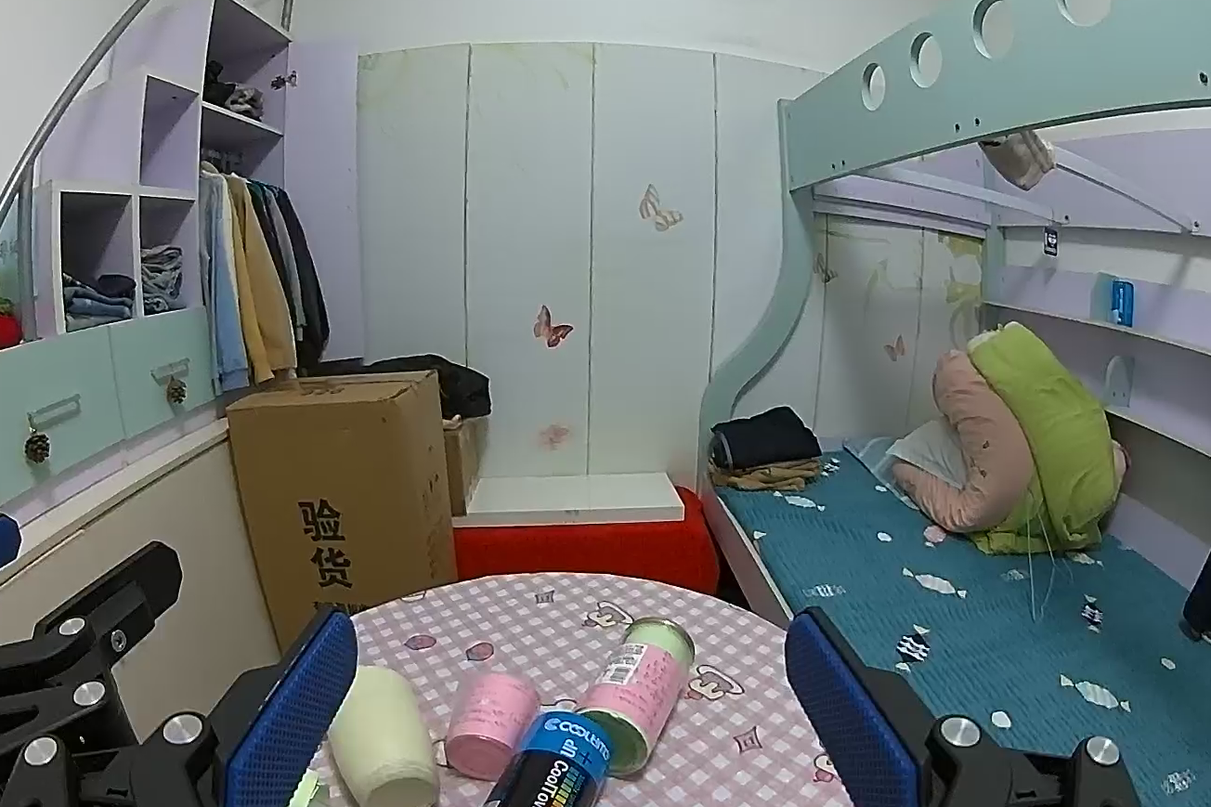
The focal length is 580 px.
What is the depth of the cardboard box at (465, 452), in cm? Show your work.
True size ≈ 23.4 cm
Edge pixels: (464, 418), (468, 497)
Apparent size = sqrt((468 - 464)^2 + (497 - 418)^2) = 79 px
Depth = focal length * true size / apparent size = 580 * 23.4 / 79 = 171.8 cm
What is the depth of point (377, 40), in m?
1.48
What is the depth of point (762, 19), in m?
1.47
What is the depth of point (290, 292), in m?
1.46
